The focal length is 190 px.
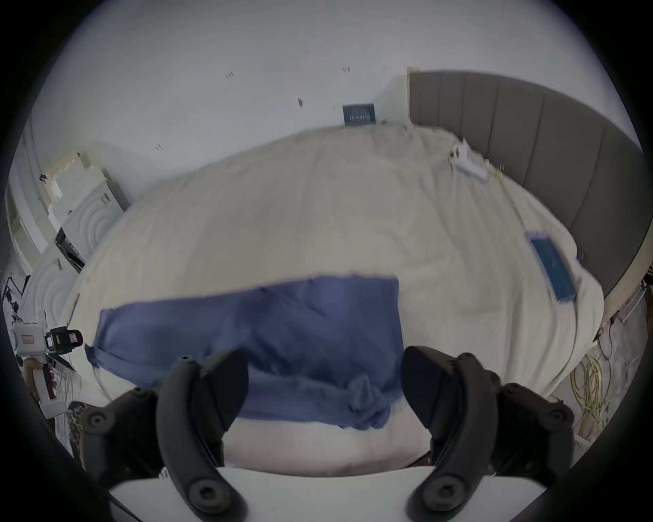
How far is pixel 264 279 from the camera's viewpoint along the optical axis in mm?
276

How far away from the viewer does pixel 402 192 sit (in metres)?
0.35

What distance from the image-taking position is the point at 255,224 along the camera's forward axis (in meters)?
0.36

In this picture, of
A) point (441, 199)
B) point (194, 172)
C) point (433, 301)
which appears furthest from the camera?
point (194, 172)

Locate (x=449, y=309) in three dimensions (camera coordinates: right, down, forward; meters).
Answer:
(0.148, 0.058, 0.200)

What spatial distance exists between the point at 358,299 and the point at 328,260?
8.2cm

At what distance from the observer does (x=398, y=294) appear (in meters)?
0.23

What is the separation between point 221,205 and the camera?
45.0cm

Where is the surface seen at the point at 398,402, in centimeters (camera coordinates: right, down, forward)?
(7.4, 14.6, 15.7)

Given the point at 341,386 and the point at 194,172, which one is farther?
the point at 194,172

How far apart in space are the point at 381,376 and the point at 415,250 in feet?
0.58

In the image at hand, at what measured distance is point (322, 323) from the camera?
212 millimetres

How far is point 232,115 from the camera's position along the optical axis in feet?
2.59

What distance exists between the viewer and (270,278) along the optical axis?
0.28 meters

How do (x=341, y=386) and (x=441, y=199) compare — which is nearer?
(x=341, y=386)

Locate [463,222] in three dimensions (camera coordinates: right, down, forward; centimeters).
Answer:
(23.5, -6.7, 27.6)

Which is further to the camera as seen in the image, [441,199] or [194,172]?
[194,172]

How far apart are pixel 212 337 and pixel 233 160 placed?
0.82 meters

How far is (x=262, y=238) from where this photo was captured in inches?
13.14

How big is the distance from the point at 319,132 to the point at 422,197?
75.2 cm

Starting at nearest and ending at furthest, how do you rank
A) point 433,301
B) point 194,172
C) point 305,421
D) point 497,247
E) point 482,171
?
point 305,421 → point 433,301 → point 497,247 → point 482,171 → point 194,172

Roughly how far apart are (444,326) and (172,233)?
2.039 ft

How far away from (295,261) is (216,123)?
111.0 cm
